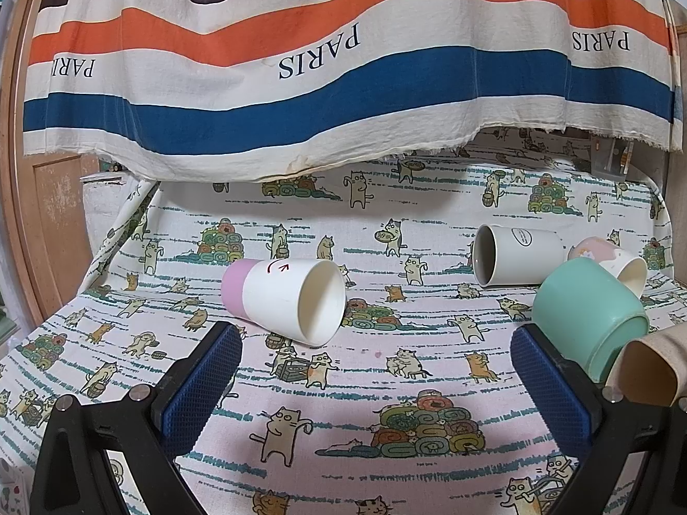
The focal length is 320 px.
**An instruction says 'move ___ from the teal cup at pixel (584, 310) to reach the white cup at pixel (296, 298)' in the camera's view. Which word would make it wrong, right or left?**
right

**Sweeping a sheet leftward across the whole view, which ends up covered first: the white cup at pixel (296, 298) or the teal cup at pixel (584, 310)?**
the teal cup

